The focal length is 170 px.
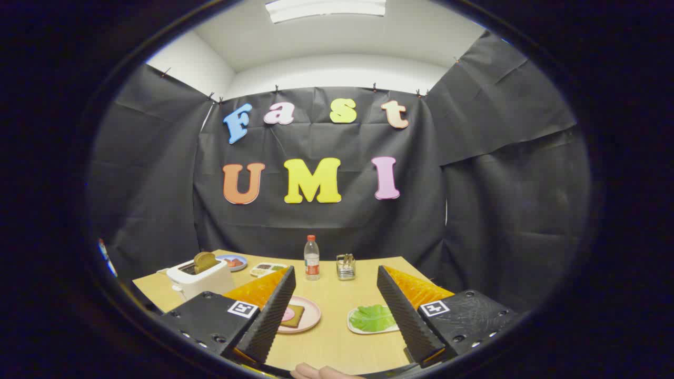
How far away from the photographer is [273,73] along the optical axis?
4.002 feet

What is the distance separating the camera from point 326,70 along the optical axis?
47.50 inches

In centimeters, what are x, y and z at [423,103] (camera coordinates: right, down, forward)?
(67.7, -85.9, 110.0)

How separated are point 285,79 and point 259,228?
1494 mm

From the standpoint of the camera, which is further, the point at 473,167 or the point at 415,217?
the point at 415,217

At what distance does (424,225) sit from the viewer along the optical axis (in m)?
1.028

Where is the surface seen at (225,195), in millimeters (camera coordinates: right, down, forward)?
(-808, 19, 977)

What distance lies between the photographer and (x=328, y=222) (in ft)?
3.432

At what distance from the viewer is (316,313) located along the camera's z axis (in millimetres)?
362

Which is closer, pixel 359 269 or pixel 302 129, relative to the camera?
pixel 359 269

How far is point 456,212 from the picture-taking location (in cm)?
89.0

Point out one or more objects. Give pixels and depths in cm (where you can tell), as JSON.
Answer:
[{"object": "wooden table", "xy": [337, 341]}, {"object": "blue plate", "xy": [234, 261], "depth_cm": 68.9}, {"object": "small divided tray", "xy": [267, 268], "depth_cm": 69.2}, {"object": "pink plate", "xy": [310, 316], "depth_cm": 35.6}, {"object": "white toaster", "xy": [197, 278]}, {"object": "water bottle", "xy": [311, 258]}]

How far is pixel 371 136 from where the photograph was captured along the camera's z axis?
3.592 ft

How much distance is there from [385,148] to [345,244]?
77.7 centimetres

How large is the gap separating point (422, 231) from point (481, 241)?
0.442 meters

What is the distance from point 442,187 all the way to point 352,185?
624mm

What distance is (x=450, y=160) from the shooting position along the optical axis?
939 mm

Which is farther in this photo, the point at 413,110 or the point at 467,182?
the point at 413,110
